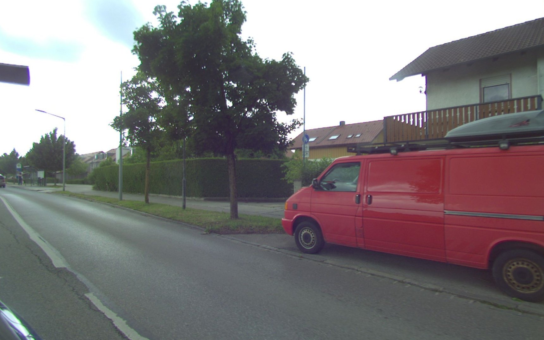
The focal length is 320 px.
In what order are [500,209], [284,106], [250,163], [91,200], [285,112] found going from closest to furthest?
1. [500,209]
2. [284,106]
3. [285,112]
4. [250,163]
5. [91,200]

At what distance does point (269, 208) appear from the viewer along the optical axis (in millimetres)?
13130

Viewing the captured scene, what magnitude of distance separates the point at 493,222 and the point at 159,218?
962 centimetres

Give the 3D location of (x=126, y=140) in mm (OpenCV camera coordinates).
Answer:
(-6688, -1323, 14366)

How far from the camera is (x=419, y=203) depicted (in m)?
4.64

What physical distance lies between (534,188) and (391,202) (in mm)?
1736

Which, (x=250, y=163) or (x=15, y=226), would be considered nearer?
(x=15, y=226)

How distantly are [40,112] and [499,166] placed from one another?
31.0 meters

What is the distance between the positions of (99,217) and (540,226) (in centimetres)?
1194

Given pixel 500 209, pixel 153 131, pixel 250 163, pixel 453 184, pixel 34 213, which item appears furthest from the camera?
pixel 250 163

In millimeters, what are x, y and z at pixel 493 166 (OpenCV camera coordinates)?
(2890, -42, 4159)

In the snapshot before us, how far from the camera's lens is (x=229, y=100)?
8.75 metres

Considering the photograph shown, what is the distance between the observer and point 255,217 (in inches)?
386

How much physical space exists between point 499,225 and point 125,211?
1334cm

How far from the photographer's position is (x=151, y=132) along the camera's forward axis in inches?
582

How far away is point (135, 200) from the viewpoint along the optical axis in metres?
18.0

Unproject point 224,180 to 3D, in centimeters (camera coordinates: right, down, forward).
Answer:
(-255, 54, 1673)

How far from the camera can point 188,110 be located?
9.27 metres

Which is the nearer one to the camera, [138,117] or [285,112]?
[285,112]

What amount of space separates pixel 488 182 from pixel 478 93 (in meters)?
11.0

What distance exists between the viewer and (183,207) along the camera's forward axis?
14340 mm

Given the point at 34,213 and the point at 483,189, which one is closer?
the point at 483,189

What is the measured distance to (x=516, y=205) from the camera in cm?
389
